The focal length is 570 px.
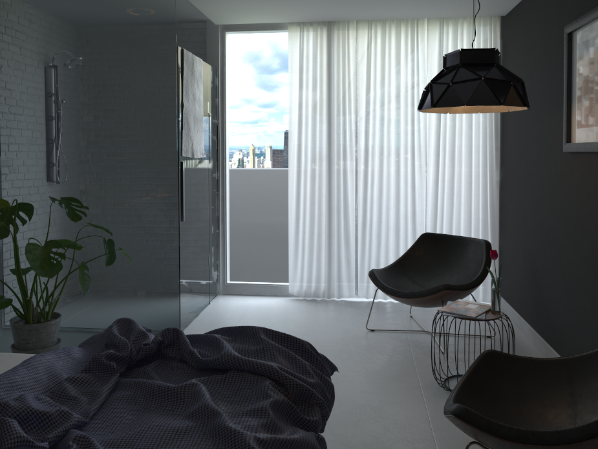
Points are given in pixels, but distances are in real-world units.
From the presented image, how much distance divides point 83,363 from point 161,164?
7.10ft

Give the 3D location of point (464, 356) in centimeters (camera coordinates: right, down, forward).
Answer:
(100, 79, 356)

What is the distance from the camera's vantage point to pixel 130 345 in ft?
7.15

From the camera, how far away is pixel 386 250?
5140 millimetres

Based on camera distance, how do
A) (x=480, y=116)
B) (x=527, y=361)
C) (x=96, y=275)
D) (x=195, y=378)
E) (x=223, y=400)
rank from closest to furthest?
(x=223, y=400) → (x=195, y=378) → (x=527, y=361) → (x=96, y=275) → (x=480, y=116)

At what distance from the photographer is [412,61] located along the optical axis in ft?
16.0

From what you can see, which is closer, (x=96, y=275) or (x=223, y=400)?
(x=223, y=400)

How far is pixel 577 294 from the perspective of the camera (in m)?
3.26

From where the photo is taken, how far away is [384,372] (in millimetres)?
3554

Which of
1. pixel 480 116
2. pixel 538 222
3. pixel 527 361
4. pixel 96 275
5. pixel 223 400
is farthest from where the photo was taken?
pixel 480 116

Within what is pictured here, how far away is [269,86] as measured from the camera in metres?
5.20

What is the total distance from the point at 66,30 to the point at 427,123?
302cm

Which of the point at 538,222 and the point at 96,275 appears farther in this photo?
the point at 96,275

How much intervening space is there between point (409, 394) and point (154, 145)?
239 cm

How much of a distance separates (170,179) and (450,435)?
2482 mm

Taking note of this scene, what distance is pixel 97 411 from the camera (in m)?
1.88

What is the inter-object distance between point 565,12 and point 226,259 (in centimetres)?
345

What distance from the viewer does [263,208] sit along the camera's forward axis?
17.5 ft

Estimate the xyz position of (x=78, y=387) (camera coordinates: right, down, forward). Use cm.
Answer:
(-75, 55, 198)

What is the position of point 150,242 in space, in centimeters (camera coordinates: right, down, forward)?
(-109, 13, 419)

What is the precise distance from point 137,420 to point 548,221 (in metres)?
2.93

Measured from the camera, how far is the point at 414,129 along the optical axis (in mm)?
4985

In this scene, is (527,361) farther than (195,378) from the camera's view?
Yes
